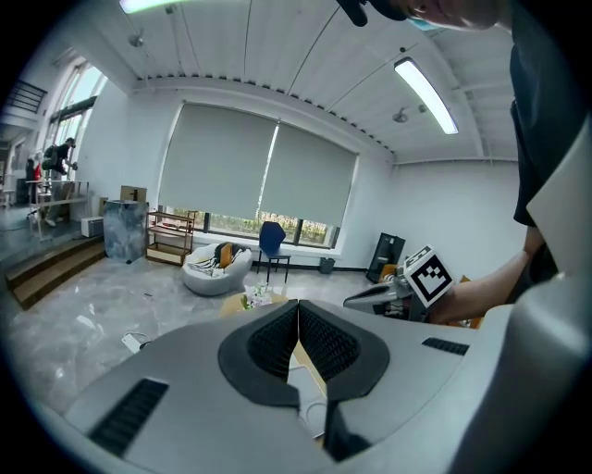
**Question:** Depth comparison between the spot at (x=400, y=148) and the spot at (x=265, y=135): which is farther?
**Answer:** The spot at (x=400, y=148) is further.

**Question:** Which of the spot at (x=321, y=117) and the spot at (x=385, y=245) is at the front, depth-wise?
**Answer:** Pretty sure it's the spot at (x=321, y=117).

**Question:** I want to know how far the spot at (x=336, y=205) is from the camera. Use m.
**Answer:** Approximately 2.83 metres.

